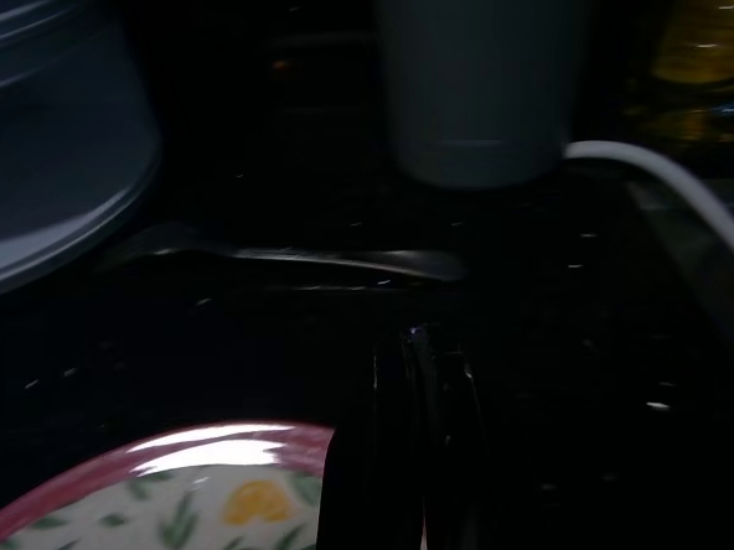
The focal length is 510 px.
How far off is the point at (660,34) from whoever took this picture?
roughly 30.3 cm

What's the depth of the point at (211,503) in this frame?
roughly 15.4 cm

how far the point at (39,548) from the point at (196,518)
roughly 4.9 cm

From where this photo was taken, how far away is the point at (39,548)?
roughly 15.8 cm

